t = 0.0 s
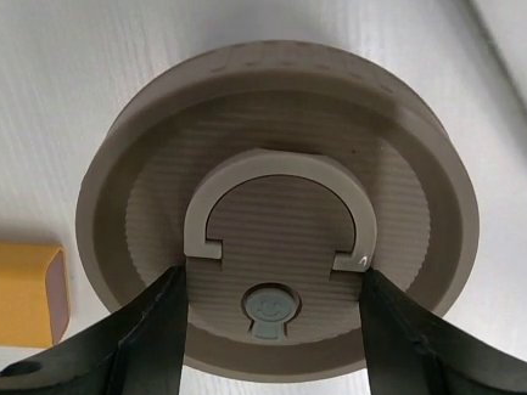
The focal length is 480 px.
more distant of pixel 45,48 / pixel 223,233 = pixel 45,48
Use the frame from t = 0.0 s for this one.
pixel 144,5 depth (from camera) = 201 millimeters
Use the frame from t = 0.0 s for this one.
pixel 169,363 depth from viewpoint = 110 millimeters
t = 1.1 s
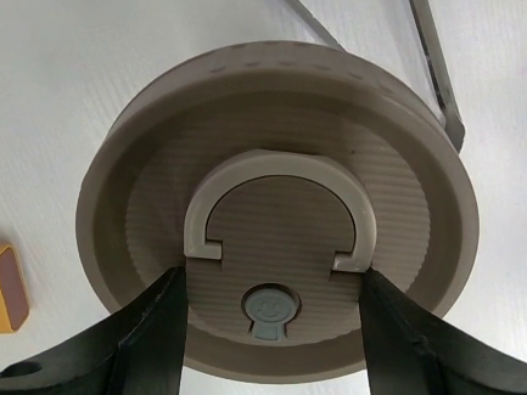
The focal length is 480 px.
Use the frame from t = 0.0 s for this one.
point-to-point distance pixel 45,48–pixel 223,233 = 133 millimeters
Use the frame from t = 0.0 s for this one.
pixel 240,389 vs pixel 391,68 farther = pixel 240,389
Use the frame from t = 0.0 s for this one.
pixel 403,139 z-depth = 118 millimeters
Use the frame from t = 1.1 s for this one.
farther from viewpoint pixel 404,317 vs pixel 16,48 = pixel 16,48
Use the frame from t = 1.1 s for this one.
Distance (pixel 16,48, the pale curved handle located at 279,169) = 198 millimeters
